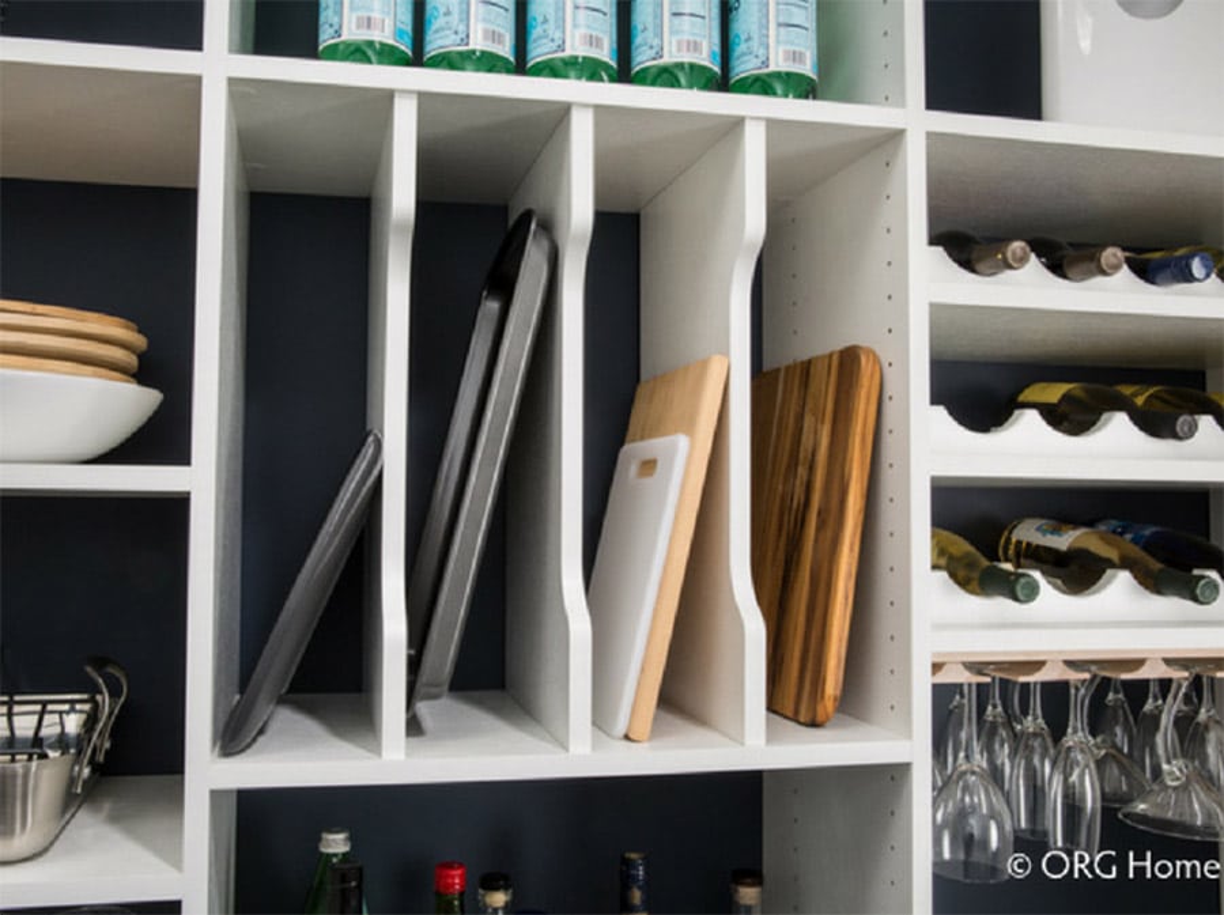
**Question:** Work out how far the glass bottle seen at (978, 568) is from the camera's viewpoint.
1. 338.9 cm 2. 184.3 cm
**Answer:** 2.

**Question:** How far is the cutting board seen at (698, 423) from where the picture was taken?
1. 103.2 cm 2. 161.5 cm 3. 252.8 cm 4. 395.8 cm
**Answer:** 2.

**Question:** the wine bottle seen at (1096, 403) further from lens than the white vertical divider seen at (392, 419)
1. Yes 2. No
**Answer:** 1.

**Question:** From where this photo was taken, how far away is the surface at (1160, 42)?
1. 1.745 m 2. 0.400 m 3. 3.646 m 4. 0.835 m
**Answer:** 1.

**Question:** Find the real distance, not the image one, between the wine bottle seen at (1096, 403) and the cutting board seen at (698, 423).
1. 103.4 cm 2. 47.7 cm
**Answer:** 2.

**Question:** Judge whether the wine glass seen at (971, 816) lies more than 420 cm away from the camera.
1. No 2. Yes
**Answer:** 1.

